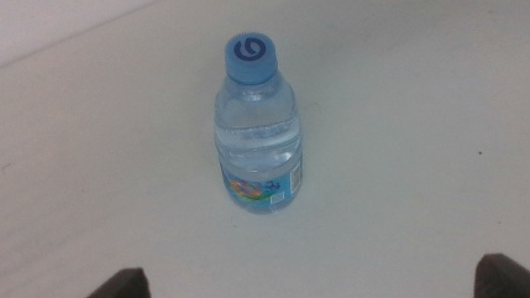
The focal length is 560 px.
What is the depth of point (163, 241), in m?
0.449
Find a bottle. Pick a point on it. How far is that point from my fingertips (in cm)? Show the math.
Where the fingertips would meet: pixel (324, 295), depth ≈ 11.9 cm
Bottle: pixel (256, 120), depth ≈ 36.8 cm
Forward = object depth - fingertip depth = 36.8 - 11.9 = 24.9 cm
Right of the fingertips ≈ -3.7 cm
Down from the fingertips ≈ -5.5 cm
Distance = √(forward² + right² + down²) = √(24.9² + (-3.7)² + (-5.5)²) = 25.8 cm
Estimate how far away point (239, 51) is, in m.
0.341
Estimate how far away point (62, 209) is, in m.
0.468
